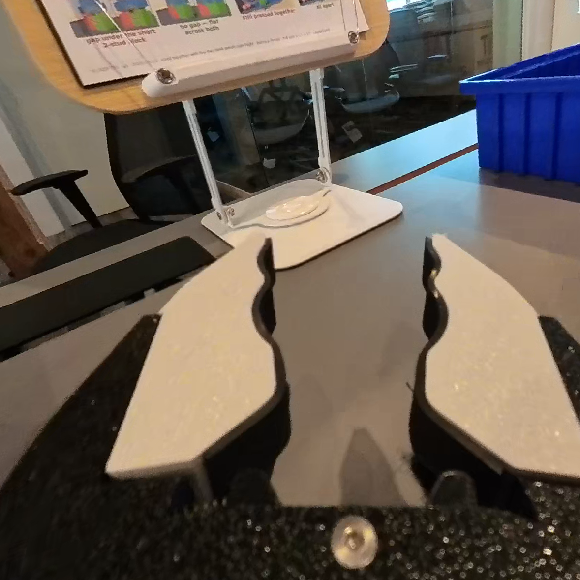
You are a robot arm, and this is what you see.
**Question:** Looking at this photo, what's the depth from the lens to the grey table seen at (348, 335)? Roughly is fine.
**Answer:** around 259 millimetres

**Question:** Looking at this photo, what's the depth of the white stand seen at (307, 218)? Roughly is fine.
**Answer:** around 428 millimetres

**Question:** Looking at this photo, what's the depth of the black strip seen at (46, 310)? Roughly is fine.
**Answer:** around 407 millimetres

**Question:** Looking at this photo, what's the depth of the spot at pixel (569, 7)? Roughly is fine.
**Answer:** around 3102 millimetres

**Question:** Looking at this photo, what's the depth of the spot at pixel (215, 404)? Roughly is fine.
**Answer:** around 75 millimetres

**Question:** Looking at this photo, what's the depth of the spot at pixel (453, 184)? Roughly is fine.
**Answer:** around 430 millimetres

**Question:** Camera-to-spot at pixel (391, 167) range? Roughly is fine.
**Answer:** around 534 millimetres

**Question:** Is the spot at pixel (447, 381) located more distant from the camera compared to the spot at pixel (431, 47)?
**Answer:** no

